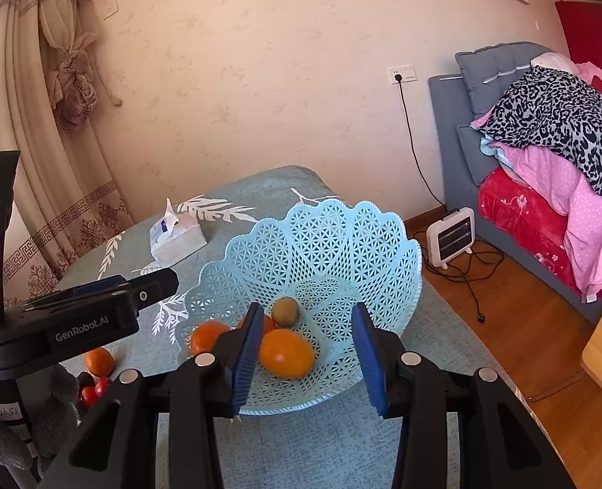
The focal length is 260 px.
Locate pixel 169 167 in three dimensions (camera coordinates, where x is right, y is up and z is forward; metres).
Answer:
(-0.613, 0.358, 1.088)

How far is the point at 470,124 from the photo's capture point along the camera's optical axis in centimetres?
107.2

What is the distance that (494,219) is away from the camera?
1.040 metres

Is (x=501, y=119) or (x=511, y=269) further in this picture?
(x=511, y=269)

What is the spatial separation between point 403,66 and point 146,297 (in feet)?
4.847

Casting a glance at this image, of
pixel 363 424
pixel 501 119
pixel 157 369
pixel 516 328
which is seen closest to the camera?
pixel 363 424

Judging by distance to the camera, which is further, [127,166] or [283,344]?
[127,166]

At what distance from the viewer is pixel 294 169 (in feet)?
1.857

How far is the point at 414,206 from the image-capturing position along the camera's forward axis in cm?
145.9

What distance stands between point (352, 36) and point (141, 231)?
123.1 cm

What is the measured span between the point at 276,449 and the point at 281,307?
12.0 centimetres

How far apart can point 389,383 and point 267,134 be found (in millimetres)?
1202

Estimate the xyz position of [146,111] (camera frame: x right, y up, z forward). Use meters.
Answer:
(-0.712, 0.609, 0.941)

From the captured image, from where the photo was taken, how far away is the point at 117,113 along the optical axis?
0.900 m

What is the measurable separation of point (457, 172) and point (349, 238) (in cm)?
133.6

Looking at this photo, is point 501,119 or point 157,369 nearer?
point 157,369

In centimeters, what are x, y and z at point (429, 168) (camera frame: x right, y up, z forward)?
(74.4, 44.5, 136.1)

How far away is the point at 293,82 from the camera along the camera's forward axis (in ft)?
3.399

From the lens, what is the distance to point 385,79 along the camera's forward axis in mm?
1094

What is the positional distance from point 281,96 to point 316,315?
1.110m

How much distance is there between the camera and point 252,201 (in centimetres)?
52.1

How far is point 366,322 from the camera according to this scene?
10.0 cm

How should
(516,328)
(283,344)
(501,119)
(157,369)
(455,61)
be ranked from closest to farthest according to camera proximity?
(283,344)
(157,369)
(516,328)
(501,119)
(455,61)
